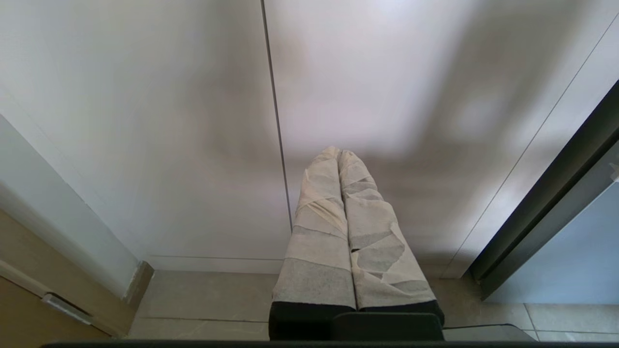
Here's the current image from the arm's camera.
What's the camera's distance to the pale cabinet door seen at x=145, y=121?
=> about 21 inches
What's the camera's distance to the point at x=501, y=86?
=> about 19 inches
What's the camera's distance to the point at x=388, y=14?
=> about 16 inches
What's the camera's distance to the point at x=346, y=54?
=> about 17 inches
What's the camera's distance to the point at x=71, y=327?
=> about 28 inches
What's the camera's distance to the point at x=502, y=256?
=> about 34 inches
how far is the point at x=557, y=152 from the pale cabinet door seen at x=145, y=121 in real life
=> about 29 inches
